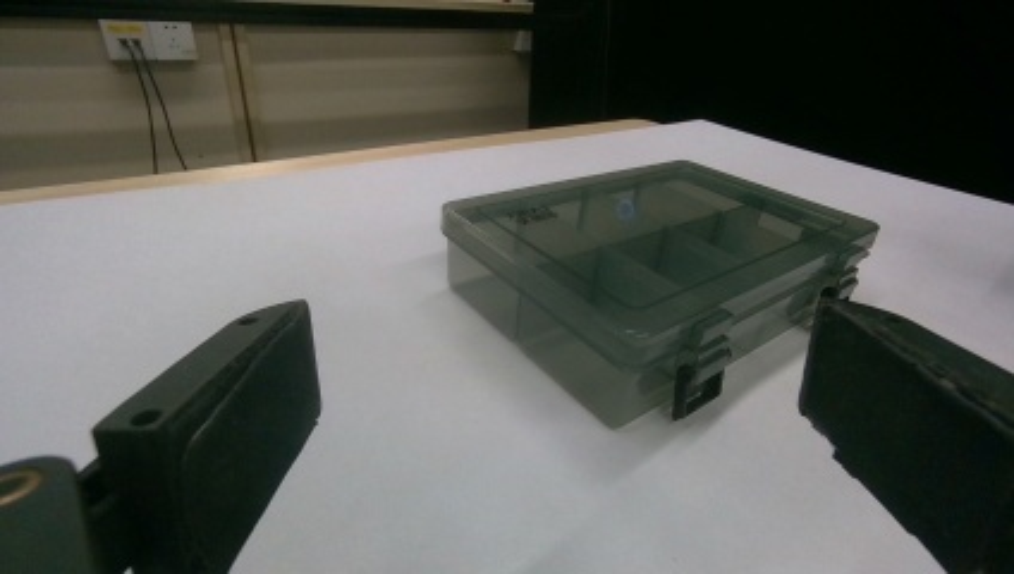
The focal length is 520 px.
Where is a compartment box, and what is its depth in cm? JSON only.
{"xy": [639, 269], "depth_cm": 23.0}
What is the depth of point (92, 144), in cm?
116.8
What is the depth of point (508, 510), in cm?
16.8
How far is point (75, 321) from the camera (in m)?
0.234
